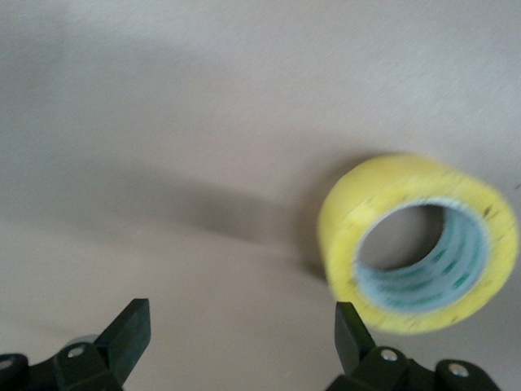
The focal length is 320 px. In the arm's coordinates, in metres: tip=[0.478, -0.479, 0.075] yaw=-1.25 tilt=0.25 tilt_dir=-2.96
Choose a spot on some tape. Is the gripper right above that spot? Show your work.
Tape: at (419, 243)
Spot straight below the gripper: (252, 246)
Offset right in the picture: about 0.122 m
Offset up in the picture: about 0.004 m
Picture right, in the arm's axes = (cos(yaw), sin(yaw)) = (cos(-1.25), sin(-1.25)) = (0.315, -0.949)
Picture up, in the arm's axes = (-sin(yaw), cos(yaw)) = (0.949, 0.315)
Move = offset right * picture right + offset up * picture up = 0.122 * (0.315, -0.949) + 0.004 * (0.949, 0.315) = (0.042, -0.115) m
Goal = tip + move = (0.478, -0.479) + (0.042, -0.115) = (0.520, -0.594) m
Length of the move = sqrt(0.042^2 + (-0.115)^2) = 0.122 m
Lined up (within 0.02 m)? 0.122 >= 0.02, so no
